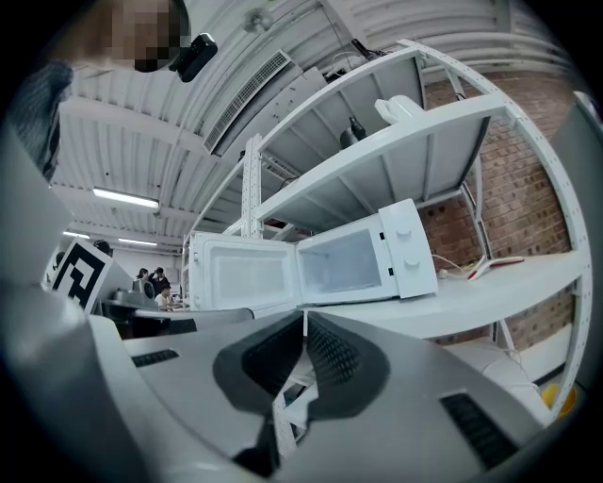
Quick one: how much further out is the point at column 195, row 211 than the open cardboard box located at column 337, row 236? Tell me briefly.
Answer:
This image doesn't seem to have an open cardboard box in it.
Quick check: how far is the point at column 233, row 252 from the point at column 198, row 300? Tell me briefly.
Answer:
They're about 0.156 m apart.
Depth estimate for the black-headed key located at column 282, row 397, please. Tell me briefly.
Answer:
I can't spot any black-headed key.
